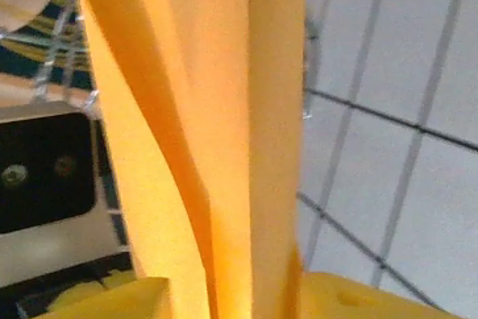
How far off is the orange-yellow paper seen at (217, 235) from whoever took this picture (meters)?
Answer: about 0.103 m
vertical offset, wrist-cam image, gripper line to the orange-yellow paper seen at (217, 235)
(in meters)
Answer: 0.004 m up
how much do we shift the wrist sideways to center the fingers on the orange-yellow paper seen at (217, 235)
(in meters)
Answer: 0.003 m to the left
